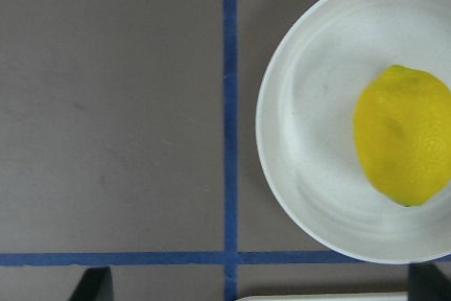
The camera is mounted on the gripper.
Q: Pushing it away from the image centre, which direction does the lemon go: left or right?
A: right
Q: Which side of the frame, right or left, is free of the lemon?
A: left
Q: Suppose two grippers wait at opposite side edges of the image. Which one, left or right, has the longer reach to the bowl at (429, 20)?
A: left
